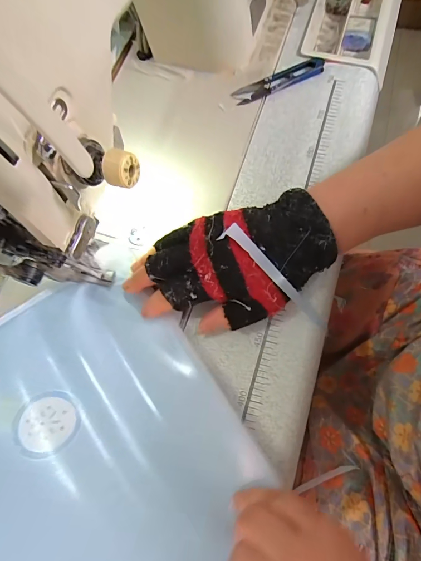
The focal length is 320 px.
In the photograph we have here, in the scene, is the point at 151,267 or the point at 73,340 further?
the point at 73,340

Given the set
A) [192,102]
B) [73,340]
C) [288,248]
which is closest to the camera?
[288,248]

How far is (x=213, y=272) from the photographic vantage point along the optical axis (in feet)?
0.79

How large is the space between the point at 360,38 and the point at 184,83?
0.21 meters

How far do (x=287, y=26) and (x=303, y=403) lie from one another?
0.43m

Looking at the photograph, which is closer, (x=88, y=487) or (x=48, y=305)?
(x=88, y=487)

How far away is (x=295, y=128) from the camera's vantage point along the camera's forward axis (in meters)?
0.34

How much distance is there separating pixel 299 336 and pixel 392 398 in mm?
166

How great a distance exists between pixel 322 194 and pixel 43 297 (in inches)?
10.13

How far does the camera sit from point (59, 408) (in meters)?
0.27

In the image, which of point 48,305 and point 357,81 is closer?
point 48,305

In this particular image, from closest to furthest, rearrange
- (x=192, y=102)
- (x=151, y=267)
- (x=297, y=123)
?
(x=151, y=267) → (x=297, y=123) → (x=192, y=102)

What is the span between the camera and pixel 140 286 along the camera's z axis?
28.9 cm

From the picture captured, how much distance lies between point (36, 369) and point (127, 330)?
0.251 ft

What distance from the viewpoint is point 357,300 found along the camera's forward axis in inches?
15.95

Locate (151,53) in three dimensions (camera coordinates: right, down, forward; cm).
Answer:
(-6.0, -25.5, 40.6)

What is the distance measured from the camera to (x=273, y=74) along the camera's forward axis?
0.37 meters

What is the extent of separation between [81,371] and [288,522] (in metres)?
0.20

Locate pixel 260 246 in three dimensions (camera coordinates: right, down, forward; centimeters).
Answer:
(4.0, -2.4, 23.8)

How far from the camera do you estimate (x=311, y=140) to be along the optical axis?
33.1cm

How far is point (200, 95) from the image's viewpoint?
380 mm

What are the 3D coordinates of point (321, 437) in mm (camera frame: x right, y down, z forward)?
(137, 193, 361)

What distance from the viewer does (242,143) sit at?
1.118 ft
